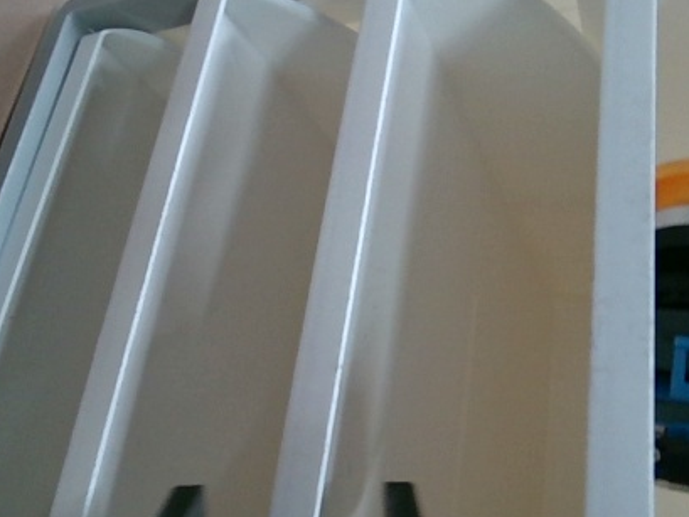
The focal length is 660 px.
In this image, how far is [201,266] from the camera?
20.0 cm

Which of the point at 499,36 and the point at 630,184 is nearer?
the point at 630,184

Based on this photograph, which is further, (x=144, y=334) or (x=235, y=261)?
(x=235, y=261)

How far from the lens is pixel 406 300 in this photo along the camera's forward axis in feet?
0.649

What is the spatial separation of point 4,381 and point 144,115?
0.114 metres

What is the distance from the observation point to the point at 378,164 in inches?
6.88

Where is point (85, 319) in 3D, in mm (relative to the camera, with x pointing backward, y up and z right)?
(-240, -22, -96)

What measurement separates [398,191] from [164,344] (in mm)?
81

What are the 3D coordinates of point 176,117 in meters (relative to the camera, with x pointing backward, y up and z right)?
(-0.202, 0.044, -0.052)

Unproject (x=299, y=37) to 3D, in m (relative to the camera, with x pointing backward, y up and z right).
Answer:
(-0.228, 0.076, -0.016)

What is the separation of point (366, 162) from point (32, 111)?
0.141 meters

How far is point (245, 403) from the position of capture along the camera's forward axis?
211 mm

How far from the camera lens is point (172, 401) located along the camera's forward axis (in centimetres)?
18.6

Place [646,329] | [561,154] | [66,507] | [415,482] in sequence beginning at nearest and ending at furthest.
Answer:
[646,329] → [66,507] → [415,482] → [561,154]

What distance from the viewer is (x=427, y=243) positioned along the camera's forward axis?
213mm

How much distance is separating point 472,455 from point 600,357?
12.0 centimetres

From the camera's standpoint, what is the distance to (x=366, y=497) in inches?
6.59

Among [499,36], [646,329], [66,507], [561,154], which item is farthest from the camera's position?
[561,154]

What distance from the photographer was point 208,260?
20.3 centimetres

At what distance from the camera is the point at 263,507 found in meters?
0.204

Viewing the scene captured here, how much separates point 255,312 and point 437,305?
0.201ft

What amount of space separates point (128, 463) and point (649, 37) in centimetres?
17.2
